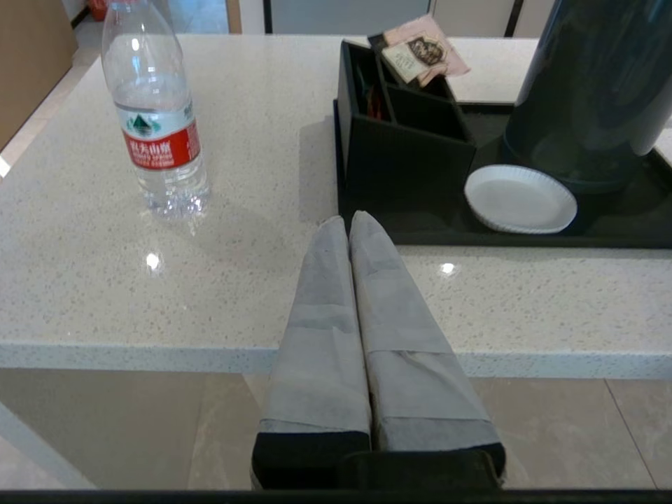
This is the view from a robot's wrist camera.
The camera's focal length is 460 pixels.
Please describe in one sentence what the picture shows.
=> The picture shows a gripper with grey-covered fingers in front of a pale speckled countertop, on which stand a clear bottle with a red and white label and a black tray bearing a compartmented black box, a small white dish and a large dark cylindrical object.
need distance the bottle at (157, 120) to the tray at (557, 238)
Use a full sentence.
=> Between the bottle at (157, 120) and the tray at (557, 238), the distance is 36.0 centimeters.
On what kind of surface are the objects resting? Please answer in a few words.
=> A pale, speckled countertop.
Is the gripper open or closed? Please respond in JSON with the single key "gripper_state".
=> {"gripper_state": "closed"}
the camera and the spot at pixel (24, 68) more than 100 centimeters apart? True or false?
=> true
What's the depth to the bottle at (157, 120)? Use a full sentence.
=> The bottle at (157, 120) appears at a camera distance of 35.5 centimeters.
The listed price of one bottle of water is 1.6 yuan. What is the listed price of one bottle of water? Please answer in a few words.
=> 1.6 yuan.
